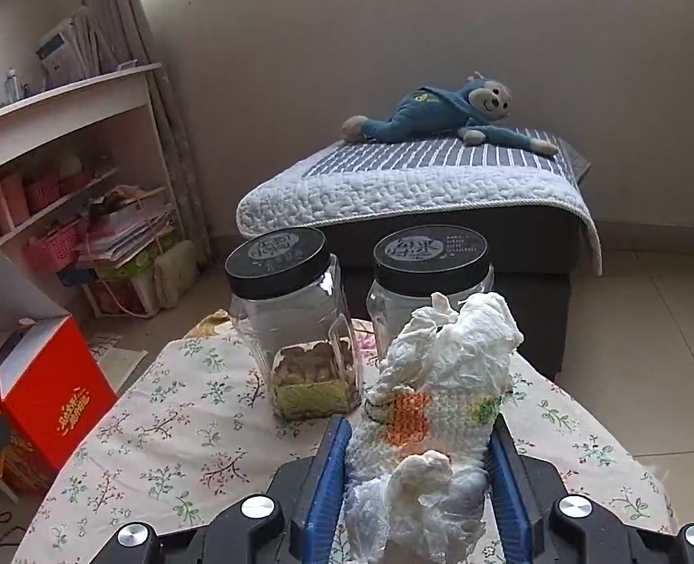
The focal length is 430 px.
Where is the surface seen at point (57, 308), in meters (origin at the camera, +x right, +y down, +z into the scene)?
(-0.588, 0.035, 0.714)

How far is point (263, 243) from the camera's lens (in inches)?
15.24

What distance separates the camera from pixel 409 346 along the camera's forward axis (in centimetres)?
10.3

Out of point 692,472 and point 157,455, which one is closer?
point 157,455

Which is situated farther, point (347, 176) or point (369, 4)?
point (369, 4)

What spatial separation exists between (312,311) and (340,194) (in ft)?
1.128

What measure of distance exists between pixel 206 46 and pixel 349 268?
38.55 inches

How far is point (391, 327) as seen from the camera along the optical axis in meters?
0.332

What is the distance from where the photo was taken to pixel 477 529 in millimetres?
87

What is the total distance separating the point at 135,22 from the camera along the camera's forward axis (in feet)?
3.368

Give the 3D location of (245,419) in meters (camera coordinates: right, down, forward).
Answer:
(-0.109, 0.139, 0.421)

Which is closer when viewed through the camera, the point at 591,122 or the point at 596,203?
the point at 591,122

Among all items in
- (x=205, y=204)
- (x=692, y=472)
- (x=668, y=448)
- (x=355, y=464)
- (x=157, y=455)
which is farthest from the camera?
(x=205, y=204)

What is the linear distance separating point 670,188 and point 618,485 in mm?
1087

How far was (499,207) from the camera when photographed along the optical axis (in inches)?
21.31

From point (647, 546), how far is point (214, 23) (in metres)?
1.442

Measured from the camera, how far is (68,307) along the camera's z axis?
1295 mm

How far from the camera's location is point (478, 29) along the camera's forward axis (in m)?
0.935

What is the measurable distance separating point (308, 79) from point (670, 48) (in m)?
1.016

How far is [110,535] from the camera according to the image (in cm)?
31.0

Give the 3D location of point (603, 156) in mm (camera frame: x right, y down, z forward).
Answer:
(688, -367, 990)

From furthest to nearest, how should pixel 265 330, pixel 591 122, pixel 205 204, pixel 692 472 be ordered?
pixel 205 204, pixel 591 122, pixel 692 472, pixel 265 330

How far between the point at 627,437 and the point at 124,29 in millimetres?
1659
